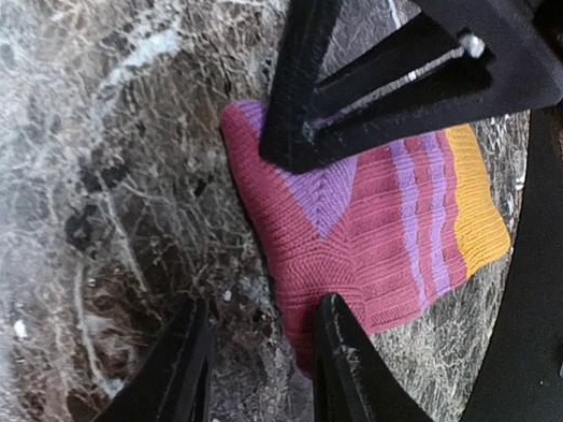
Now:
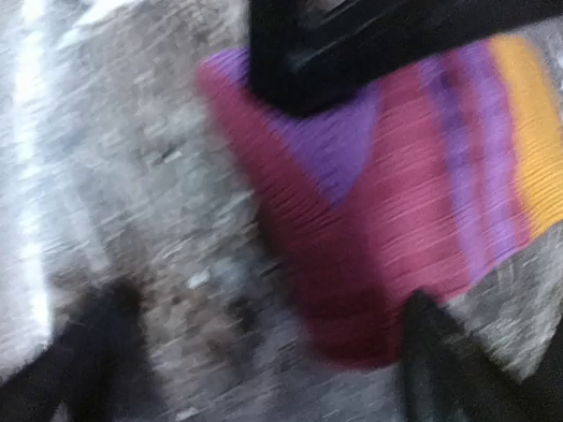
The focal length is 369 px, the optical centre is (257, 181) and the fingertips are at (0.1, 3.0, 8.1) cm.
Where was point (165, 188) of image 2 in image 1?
[205, 213]
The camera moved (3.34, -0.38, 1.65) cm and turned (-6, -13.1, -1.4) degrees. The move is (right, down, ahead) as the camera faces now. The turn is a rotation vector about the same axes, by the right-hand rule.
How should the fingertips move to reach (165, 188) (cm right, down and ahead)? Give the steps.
Same point in image 1: (205, 213)
Lens distortion: small
With the camera's turn undone = (205, 213) rotated by (6, 13.1, 1.4) degrees = (290, 174)
Disparity in x = 290 - 165 = 125 px
Pixels from centre = 290 - 257 = 33 px
Depth = (focal length * move right - pixels from centre * move ahead) / disparity = (369 * 3.34 - 33 * 1.65) / 125 = (1232.46 - 54.45) / 125 = 1178.01 / 125 = 9.4 cm
Right of the camera = (x - centre x) * depth / focal length = (165 - 257) * 9.4 / 369 = -2.3 cm
Down from the camera = (y - centre y) * depth / focal length = (188 - 181) * 9.4 / 369 = 0.2 cm
Offset = (right, down, depth) - fingertips = (-2.3, 0.2, 9.4) - (0.1, 3.0, 8.1) = (-2.4, -2.8, 1.3) cm
Is that point where the fingertips would close? no
